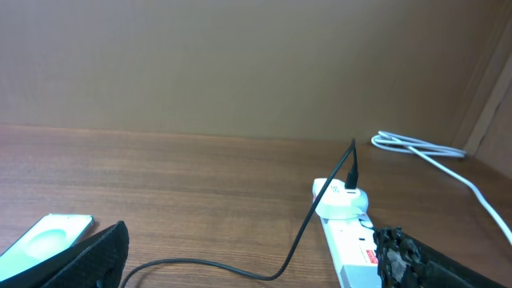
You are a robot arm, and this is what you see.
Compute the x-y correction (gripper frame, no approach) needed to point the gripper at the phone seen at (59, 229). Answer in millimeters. left by 245 millimeters, down by 161 millimeters
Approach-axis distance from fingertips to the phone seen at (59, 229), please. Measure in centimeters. 17.5 centimeters
